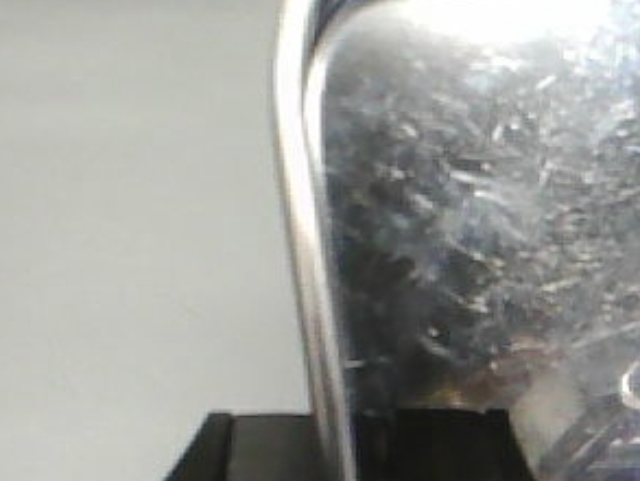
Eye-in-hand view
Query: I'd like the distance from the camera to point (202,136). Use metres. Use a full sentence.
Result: The distance from the camera to point (202,136) is 1.95 m.
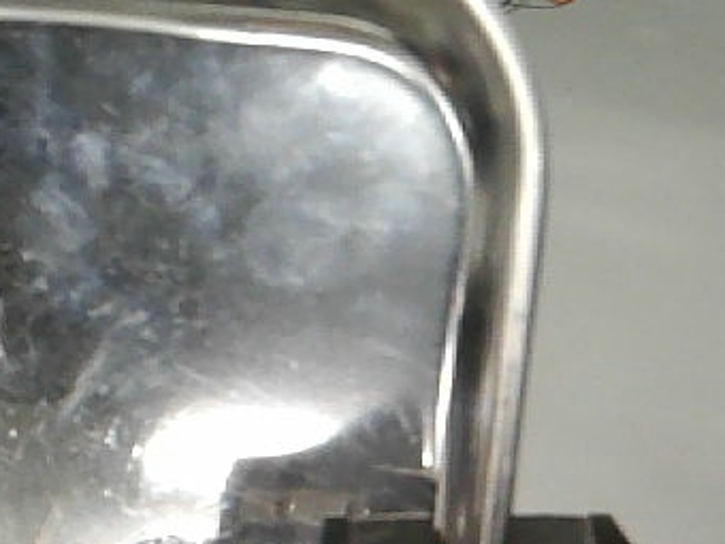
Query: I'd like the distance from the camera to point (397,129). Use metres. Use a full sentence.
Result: The distance from the camera to point (397,129) is 0.18 m.
